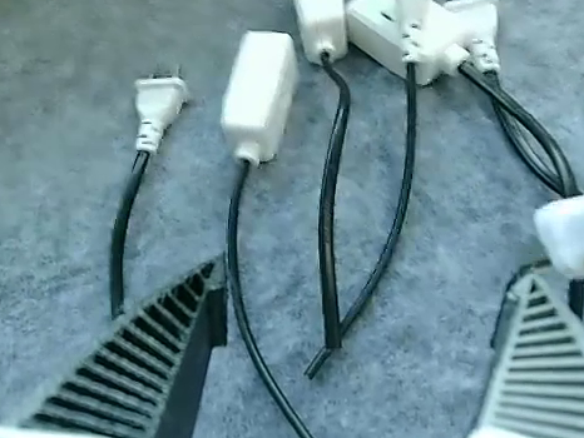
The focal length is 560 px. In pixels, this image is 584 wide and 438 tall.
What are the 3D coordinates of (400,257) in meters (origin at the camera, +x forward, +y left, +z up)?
(0.204, -0.038, -0.013)

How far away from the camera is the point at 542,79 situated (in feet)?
0.757

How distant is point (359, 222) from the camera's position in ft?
0.700

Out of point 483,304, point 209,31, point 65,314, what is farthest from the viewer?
point 209,31

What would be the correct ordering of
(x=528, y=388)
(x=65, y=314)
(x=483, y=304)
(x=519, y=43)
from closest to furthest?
(x=528, y=388), (x=483, y=304), (x=65, y=314), (x=519, y=43)

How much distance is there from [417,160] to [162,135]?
0.360ft

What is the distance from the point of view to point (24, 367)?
8.10 inches

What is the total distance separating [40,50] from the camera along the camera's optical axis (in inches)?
11.43

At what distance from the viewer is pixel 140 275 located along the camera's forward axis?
0.710 feet

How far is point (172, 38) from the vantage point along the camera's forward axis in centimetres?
27.8

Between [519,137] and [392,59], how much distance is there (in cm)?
5.9

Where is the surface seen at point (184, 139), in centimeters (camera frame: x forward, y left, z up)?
(24.6, 4.7, 3.5)

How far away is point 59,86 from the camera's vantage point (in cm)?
27.5

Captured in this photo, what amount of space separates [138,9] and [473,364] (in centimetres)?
23.6

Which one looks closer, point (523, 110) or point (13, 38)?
point (523, 110)

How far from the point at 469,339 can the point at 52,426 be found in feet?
0.457

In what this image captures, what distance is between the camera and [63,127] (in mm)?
261

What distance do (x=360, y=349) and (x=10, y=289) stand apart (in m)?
0.140

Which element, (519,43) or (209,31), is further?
(209,31)

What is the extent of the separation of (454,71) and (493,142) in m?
0.034

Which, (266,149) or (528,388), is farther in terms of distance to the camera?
(266,149)

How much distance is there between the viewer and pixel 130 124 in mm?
255

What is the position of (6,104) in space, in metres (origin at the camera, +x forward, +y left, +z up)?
(0.275, 0.144, 0.058)
